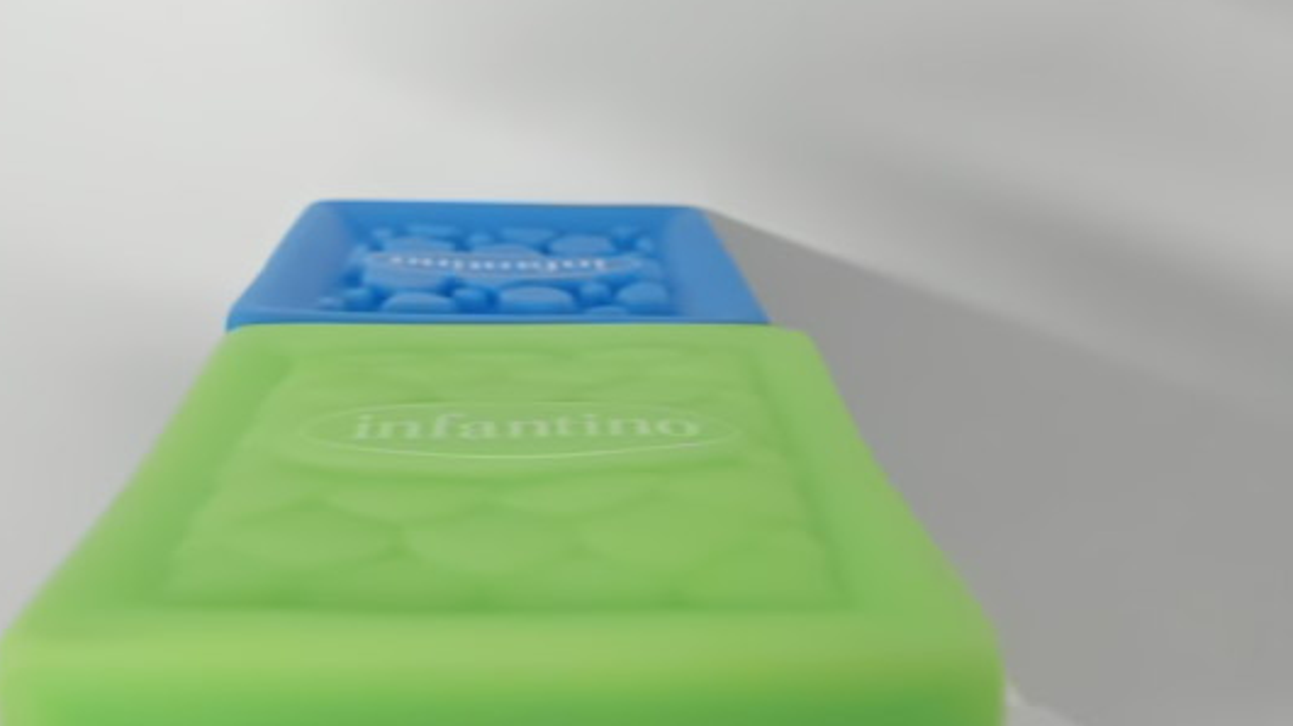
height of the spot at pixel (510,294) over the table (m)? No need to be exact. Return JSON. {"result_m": 0.04}
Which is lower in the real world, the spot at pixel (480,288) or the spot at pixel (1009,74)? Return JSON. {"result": "spot at pixel (1009,74)"}
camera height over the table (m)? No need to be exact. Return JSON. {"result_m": 0.16}
